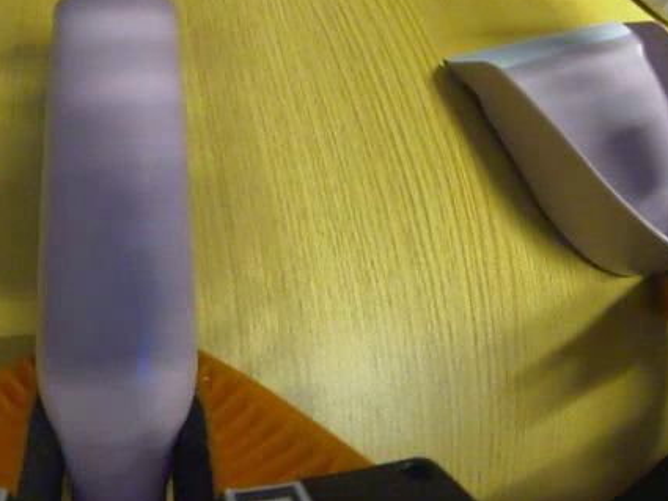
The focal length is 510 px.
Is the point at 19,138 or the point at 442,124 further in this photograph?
the point at 442,124

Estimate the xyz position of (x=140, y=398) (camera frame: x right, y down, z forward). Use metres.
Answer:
(-0.037, 0.037, 0.098)

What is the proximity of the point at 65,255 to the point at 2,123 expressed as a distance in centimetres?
8.5

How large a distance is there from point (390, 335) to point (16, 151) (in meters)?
0.148

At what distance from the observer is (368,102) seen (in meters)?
0.196

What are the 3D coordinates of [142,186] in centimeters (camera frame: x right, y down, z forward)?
(-4.2, -1.6, 10.4)

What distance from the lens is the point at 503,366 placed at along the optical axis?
19.4cm

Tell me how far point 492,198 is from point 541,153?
30 mm

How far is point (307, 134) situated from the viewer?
0.181 m

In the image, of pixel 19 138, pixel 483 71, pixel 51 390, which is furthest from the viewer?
pixel 483 71

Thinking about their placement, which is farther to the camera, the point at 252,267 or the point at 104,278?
the point at 252,267

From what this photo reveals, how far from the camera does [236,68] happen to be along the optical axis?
17.7 centimetres

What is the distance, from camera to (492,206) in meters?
0.208

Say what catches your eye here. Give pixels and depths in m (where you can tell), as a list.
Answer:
- pale lilac broom (117, 197): 0.101 m
- dustpan (623, 148)

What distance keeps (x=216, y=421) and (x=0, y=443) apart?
47 millimetres

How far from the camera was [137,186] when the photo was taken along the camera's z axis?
0.338 ft

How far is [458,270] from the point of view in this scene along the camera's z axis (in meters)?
0.193

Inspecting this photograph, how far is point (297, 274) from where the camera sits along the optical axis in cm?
16.8
